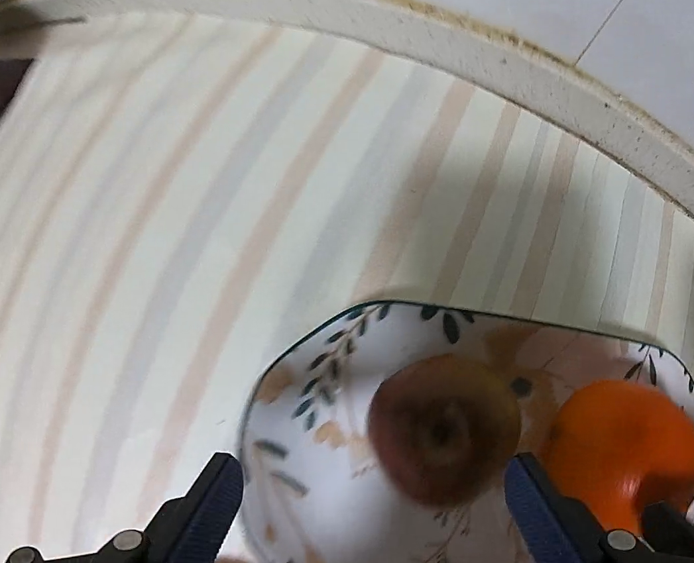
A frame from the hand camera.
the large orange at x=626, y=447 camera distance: 4.8in
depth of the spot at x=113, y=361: 7.9in
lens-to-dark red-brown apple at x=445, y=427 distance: 5.2in
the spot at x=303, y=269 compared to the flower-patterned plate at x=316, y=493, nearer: the flower-patterned plate at x=316, y=493
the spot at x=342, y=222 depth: 8.7in
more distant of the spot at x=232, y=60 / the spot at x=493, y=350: the spot at x=232, y=60
